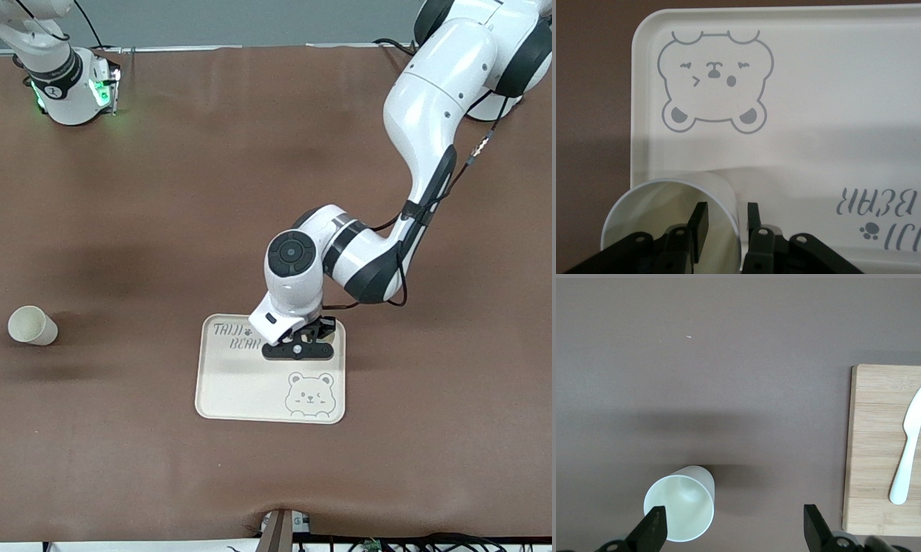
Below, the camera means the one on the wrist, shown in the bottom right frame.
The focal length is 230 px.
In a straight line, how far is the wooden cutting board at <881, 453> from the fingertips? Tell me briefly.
Something like 246mm.

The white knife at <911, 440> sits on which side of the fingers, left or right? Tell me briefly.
For the white knife at <911, 440>, it's right.

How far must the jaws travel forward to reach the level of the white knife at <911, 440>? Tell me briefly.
It's 152mm.

